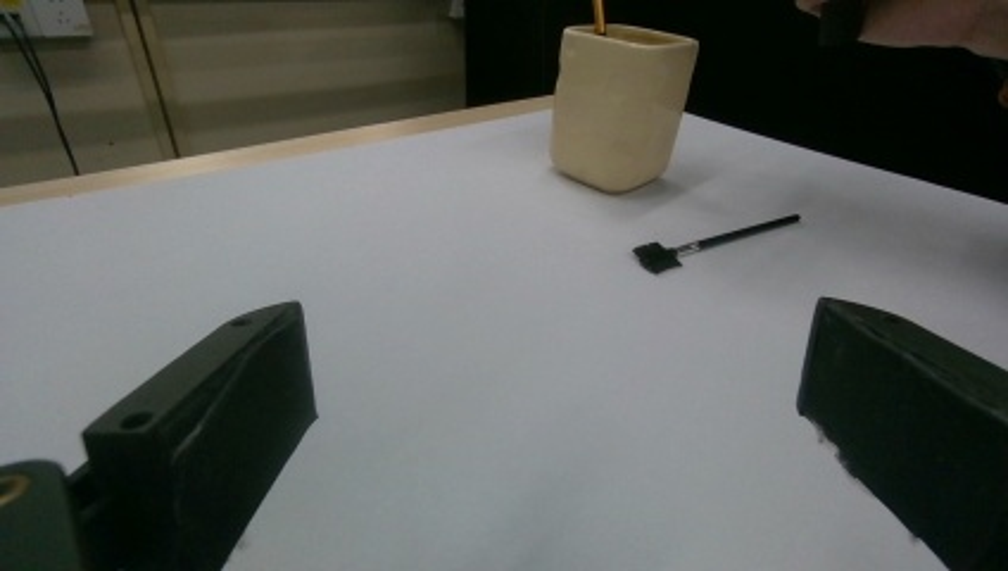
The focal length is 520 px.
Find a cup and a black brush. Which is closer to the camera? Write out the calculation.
Cup: at (624, 79), depth ≈ 35.6 cm
Black brush: at (659, 258), depth ≈ 32.4 cm
Depths: 32.4 < 35.6
Closer: black brush
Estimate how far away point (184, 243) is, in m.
0.301
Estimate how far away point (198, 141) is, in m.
1.374
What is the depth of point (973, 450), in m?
0.061
